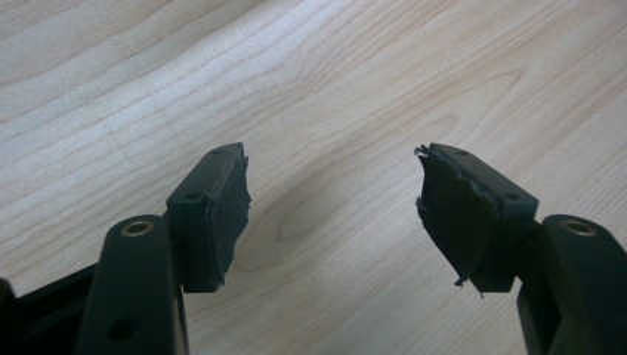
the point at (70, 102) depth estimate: 0.13 meters.
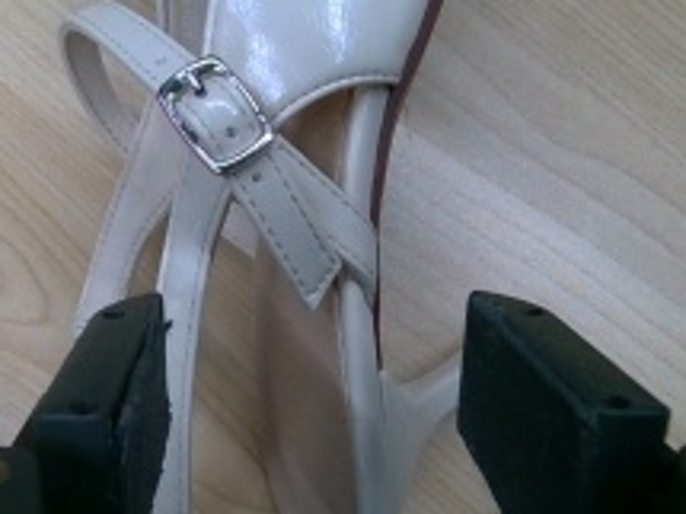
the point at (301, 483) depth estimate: 0.15 meters.
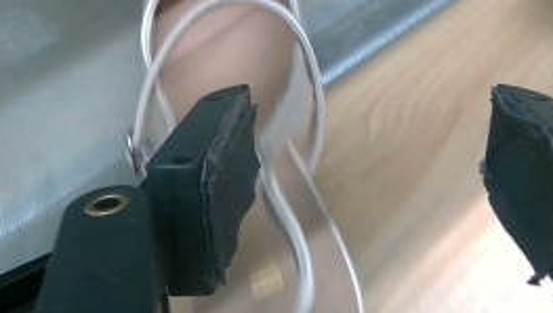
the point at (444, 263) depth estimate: 0.20 meters.
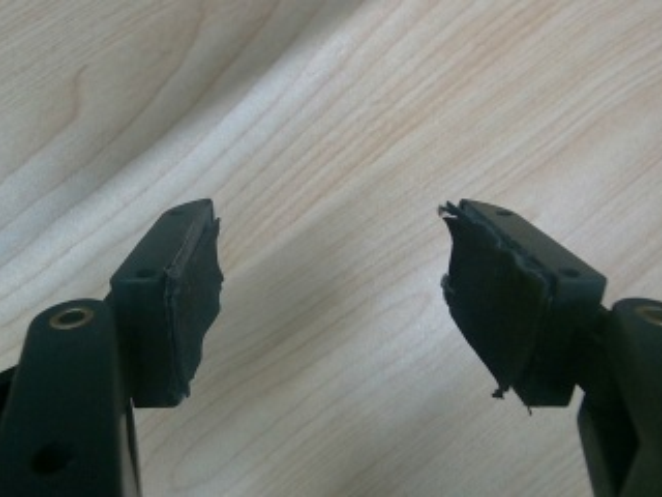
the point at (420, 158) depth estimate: 0.16 meters.
